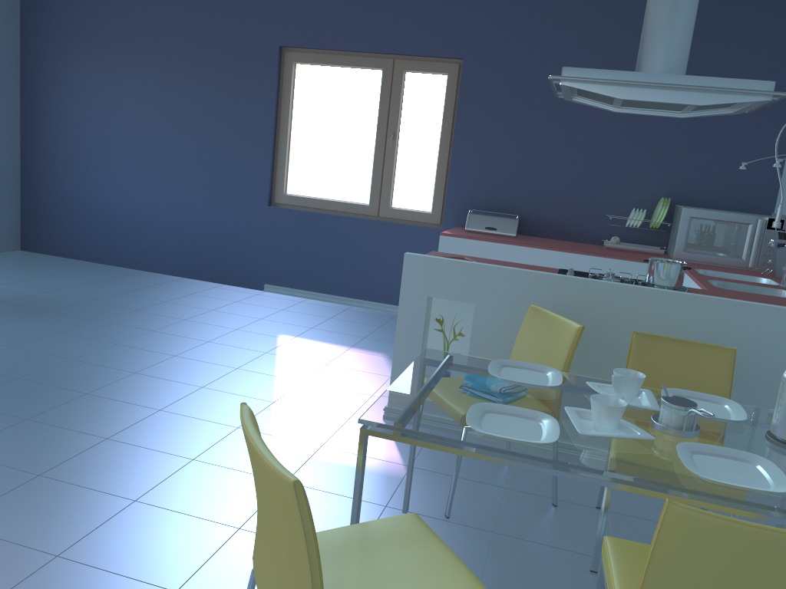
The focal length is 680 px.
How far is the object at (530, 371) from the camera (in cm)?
210.4
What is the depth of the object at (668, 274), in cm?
297.8
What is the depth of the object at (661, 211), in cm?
466.0
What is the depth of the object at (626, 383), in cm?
198.9
